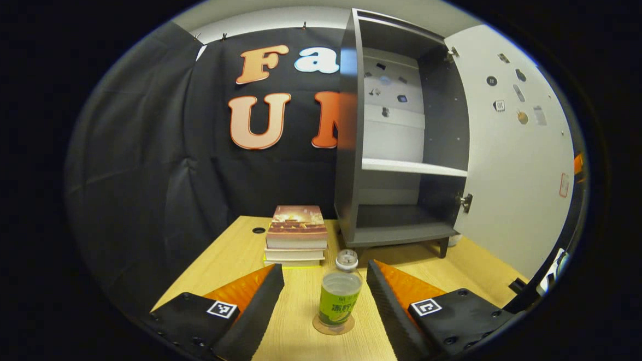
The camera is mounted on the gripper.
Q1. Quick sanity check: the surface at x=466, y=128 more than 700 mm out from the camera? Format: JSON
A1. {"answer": false}

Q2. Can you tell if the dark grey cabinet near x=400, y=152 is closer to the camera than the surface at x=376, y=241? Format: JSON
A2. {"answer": false}

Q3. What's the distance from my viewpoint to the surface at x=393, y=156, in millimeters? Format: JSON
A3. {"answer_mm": 677}

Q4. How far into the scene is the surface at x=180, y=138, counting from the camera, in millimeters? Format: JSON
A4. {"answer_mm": 683}

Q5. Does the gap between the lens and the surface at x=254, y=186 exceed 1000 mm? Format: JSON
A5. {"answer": false}

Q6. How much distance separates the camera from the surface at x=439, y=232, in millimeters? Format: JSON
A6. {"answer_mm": 426}

